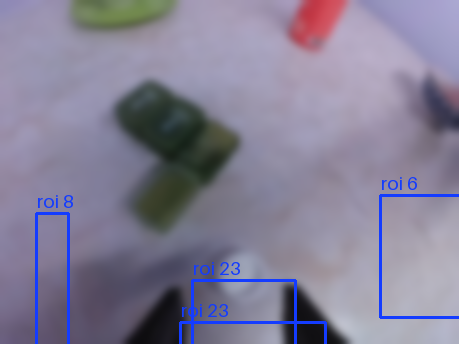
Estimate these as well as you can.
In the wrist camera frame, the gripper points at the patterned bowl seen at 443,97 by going up.
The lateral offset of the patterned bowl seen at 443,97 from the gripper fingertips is twenty-eight centimetres right.
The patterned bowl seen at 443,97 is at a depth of twenty-four centimetres.
